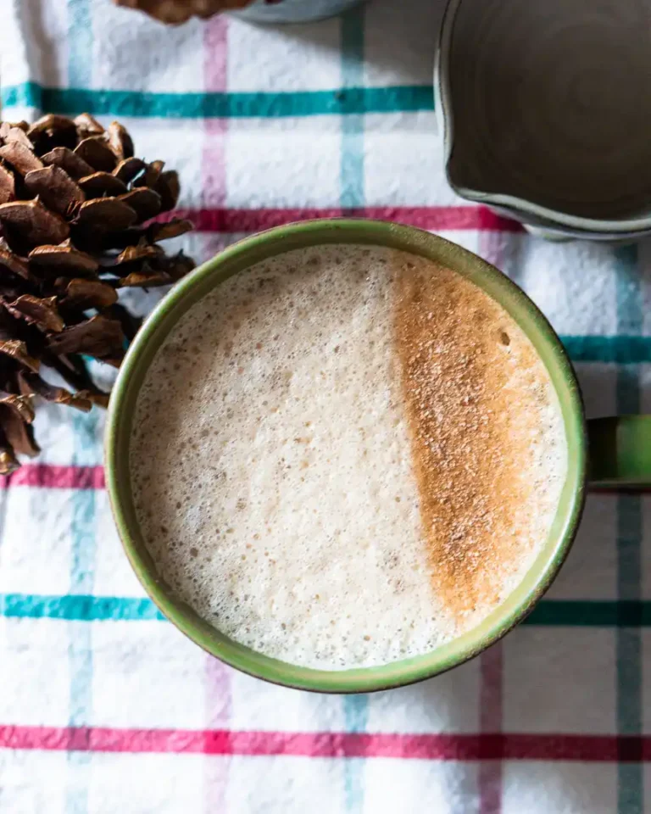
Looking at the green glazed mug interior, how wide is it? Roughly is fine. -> Around 4 inches.
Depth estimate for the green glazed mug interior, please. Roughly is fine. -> Around 11 inches.
